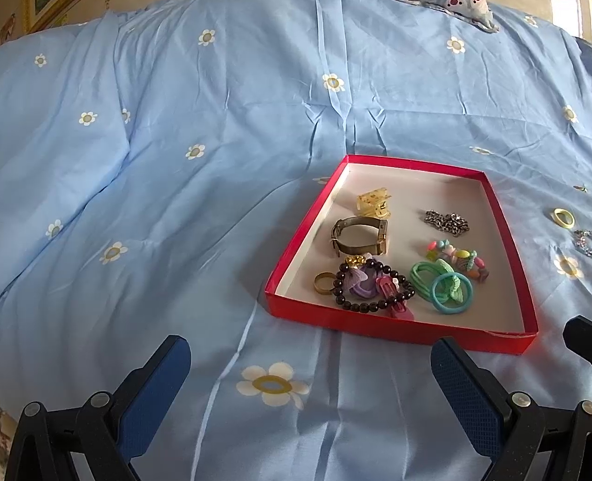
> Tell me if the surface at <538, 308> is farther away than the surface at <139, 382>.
yes
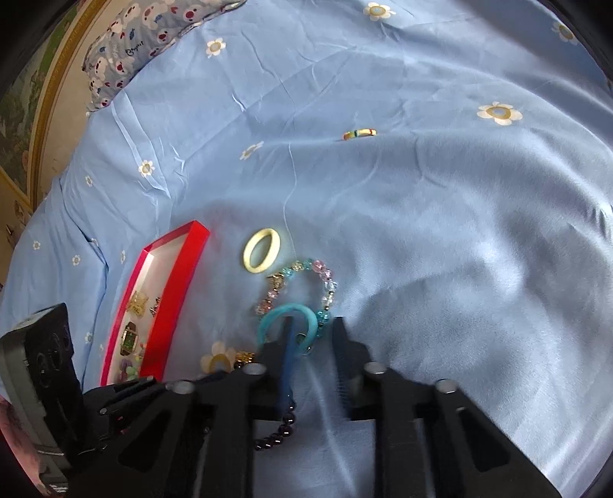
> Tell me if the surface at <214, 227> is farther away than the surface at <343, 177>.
yes
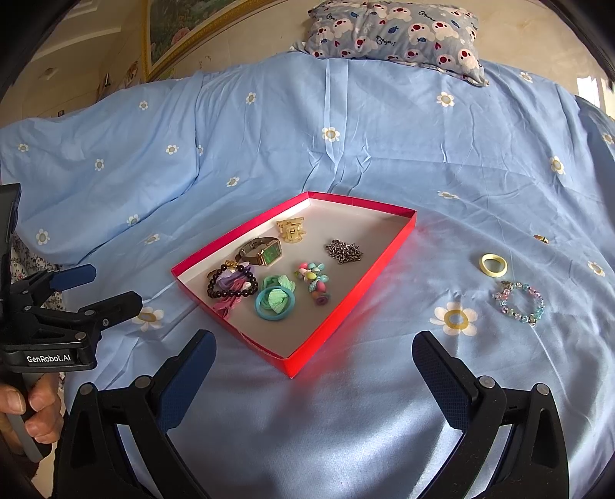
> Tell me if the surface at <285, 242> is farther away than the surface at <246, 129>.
no
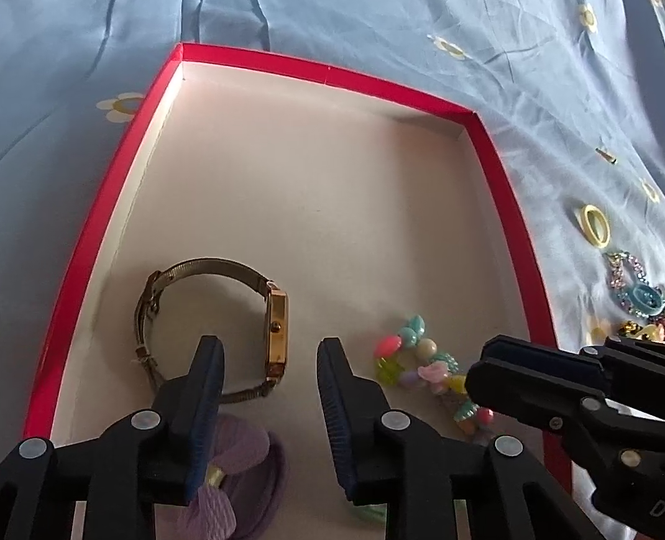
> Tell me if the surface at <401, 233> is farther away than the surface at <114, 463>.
yes
